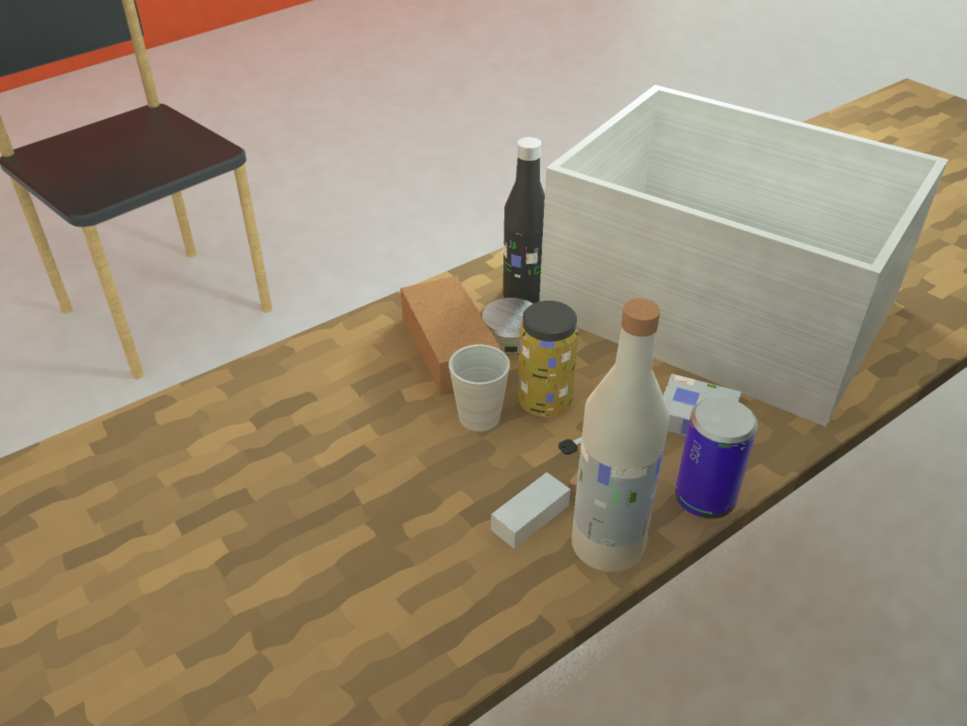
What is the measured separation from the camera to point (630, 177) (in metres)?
1.288

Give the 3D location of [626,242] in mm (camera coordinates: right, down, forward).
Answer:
(173, -146, 1069)

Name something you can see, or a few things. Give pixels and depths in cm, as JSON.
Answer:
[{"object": "bottle", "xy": [621, 449], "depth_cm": 77.6}, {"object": "jar", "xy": [547, 358], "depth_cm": 99.3}]

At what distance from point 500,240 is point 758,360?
5.430 feet

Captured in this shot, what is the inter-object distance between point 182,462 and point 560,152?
231.9 cm

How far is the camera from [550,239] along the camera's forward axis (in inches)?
44.75

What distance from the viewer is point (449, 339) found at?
108.9 cm

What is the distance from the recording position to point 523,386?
104.0 cm

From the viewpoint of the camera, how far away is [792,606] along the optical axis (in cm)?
166.7

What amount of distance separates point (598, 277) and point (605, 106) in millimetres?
2423

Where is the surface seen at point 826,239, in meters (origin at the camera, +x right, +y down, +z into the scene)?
(0.479, -0.172, 1.231)

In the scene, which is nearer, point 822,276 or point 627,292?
point 822,276

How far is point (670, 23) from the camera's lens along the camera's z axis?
4048mm

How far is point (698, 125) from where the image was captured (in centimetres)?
124.9

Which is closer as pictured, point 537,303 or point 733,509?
point 733,509

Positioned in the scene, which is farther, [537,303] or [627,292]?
[627,292]

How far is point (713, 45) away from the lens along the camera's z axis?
383.5 centimetres

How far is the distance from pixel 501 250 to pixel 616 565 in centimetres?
59.6
